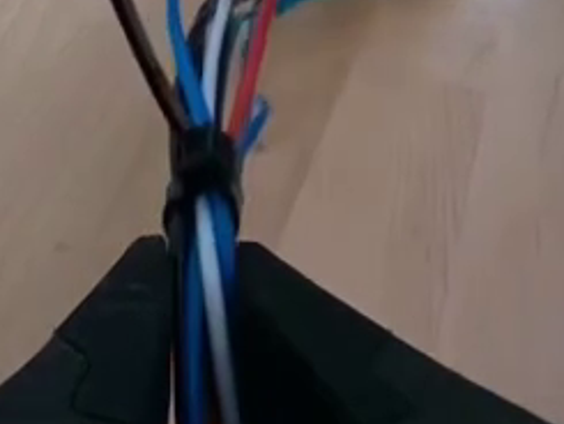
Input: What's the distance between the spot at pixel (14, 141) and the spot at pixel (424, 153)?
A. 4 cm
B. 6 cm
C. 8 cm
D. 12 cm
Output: D
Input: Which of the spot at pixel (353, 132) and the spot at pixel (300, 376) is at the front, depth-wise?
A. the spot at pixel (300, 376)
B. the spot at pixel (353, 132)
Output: A
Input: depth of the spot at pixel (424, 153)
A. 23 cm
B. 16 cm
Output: A
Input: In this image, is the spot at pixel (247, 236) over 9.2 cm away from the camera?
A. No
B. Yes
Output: B
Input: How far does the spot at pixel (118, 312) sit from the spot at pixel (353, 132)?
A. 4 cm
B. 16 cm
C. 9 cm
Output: B
